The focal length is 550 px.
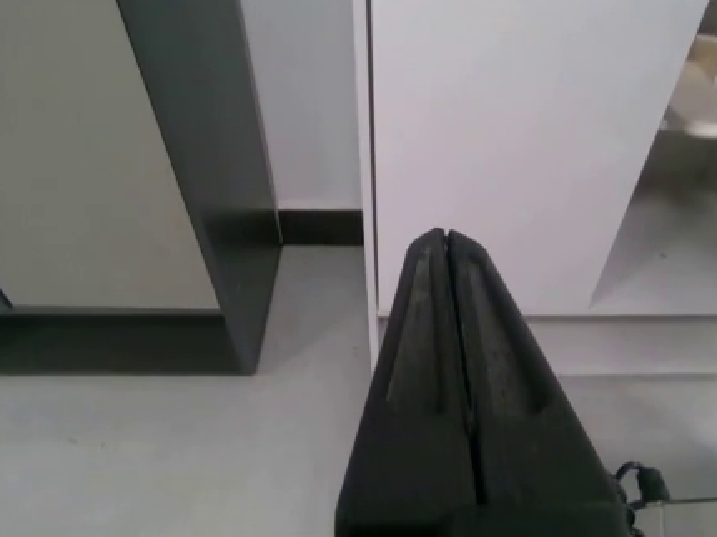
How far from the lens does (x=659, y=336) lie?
68.2 centimetres

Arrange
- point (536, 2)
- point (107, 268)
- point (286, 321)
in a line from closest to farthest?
point (536, 2), point (107, 268), point (286, 321)

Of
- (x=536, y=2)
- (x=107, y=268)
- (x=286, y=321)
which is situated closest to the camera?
(x=536, y=2)

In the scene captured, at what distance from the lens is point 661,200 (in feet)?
2.237

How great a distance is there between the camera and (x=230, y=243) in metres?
0.605

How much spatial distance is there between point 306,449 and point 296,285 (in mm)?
252

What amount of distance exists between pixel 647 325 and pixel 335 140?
0.480m

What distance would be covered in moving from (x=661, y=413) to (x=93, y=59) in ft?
2.279

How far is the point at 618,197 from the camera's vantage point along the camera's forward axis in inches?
18.87

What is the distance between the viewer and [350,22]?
2.086ft

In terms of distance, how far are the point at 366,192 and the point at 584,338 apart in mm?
383

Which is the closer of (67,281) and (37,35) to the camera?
(37,35)

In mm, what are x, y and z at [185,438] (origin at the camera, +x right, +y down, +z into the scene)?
(-200, 198, 656)

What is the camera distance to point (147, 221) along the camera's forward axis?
0.518m

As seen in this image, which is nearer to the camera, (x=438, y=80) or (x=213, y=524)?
(x=438, y=80)

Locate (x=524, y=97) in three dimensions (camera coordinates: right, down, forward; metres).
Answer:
(0.129, -0.132, 0.416)

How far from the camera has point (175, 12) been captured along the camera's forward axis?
0.452 metres

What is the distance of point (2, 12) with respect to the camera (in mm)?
391

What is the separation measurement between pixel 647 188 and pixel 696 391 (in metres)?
0.268

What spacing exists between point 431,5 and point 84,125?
0.931ft

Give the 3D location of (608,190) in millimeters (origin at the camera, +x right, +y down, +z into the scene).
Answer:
(223, -70, 474)

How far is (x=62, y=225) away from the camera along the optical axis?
52.4cm

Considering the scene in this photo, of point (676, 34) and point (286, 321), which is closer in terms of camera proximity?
point (676, 34)
